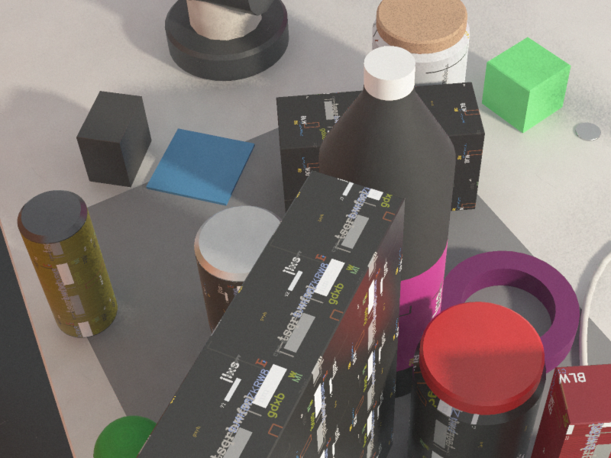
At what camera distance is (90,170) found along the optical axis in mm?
963

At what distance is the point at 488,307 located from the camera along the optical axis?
0.689m

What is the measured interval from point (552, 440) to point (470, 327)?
0.299 feet

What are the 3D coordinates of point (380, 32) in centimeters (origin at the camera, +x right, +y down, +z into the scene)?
(6.6, -17.4, 90.7)

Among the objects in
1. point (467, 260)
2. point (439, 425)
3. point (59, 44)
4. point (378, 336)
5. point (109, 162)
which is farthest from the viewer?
point (59, 44)

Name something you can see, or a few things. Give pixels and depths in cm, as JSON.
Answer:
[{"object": "jar", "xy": [476, 384], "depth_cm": 65.2}, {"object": "cube", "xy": [525, 84], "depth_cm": 95.6}]

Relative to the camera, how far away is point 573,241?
0.906 metres

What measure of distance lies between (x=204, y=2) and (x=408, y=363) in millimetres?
440

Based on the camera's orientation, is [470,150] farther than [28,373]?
No

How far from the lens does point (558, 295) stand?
0.839 m

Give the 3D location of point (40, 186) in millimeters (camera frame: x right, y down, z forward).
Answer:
(-251, -40, 975)

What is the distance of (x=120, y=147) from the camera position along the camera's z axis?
0.928 meters

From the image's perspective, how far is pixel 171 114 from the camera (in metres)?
1.031

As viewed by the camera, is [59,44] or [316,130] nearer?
[316,130]

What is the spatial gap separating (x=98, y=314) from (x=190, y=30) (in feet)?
1.164

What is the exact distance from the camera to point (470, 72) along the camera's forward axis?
1.052m

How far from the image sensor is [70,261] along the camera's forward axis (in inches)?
30.75

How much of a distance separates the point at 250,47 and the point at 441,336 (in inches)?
18.33
